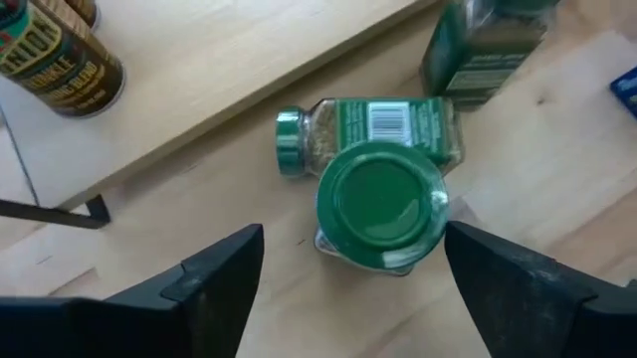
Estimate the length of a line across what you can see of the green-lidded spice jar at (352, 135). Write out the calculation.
True size ≈ 10.6 cm
Opposite edges: (277, 138), (461, 132)
Apparent size = sqrt((461 - 277)^2 + (138 - 132)^2) = 184 px
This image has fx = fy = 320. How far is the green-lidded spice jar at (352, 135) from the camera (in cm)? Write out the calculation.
Depth = focal length * true size / apparent size = 320 * 10.6 / 184 = 18.4 cm
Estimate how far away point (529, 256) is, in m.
0.077
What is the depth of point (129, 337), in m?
0.046
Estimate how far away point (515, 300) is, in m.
0.072
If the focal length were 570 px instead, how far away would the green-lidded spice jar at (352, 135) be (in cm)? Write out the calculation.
Depth = focal length * true size / apparent size = 570 * 10.6 / 184 = 32.8 cm
